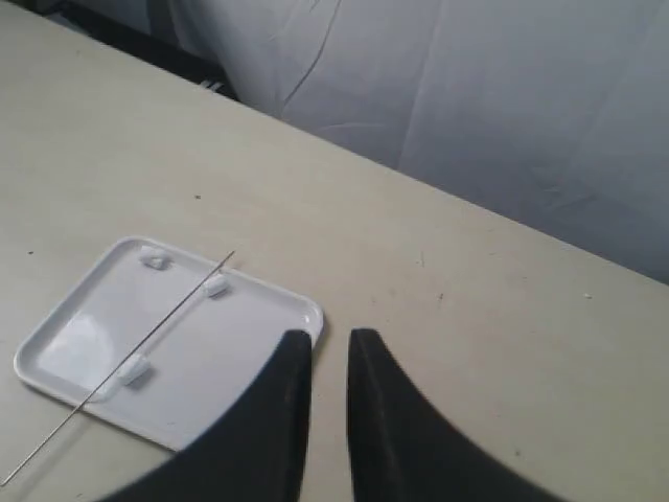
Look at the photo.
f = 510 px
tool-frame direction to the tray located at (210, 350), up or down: down
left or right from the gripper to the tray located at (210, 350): left
